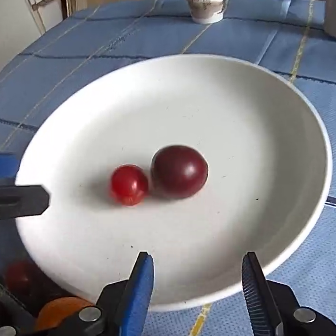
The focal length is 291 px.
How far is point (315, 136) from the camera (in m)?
0.209
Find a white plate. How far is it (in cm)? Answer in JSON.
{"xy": [197, 92], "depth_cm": 28.7}
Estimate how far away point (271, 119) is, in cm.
24.8
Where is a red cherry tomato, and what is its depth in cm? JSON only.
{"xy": [129, 185], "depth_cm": 20.0}
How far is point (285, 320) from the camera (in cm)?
7.6
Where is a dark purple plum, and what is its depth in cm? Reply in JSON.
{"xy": [180, 171], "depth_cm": 19.5}
